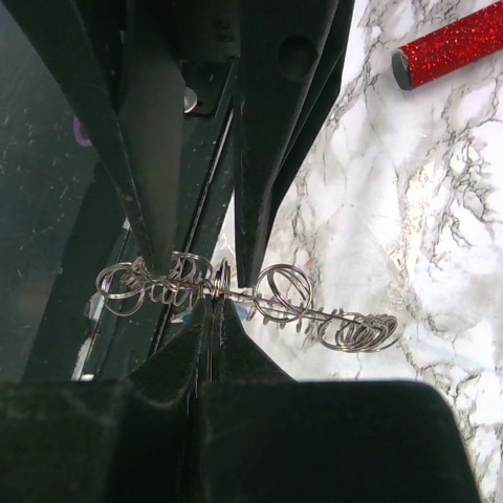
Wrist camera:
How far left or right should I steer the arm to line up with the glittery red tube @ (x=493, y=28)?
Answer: 23.0 cm right
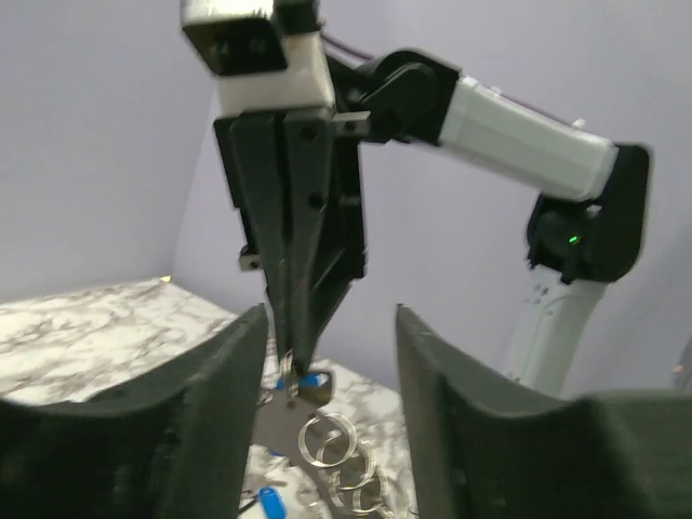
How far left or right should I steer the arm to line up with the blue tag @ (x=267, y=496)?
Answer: 8.3 cm left
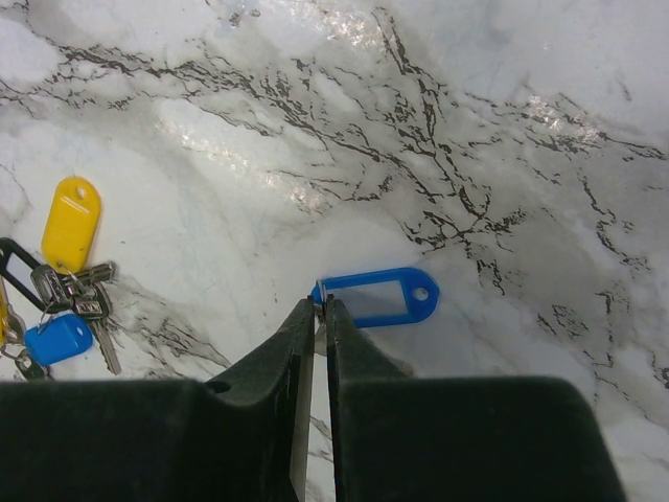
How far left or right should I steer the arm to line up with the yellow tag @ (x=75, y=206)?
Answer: 11.0 cm left
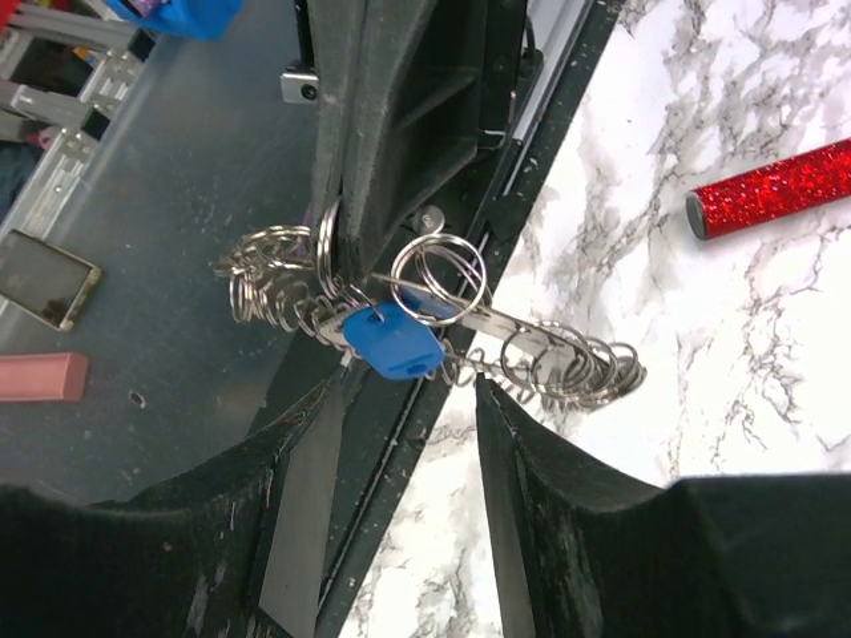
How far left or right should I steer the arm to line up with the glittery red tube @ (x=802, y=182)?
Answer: 26.3 cm right
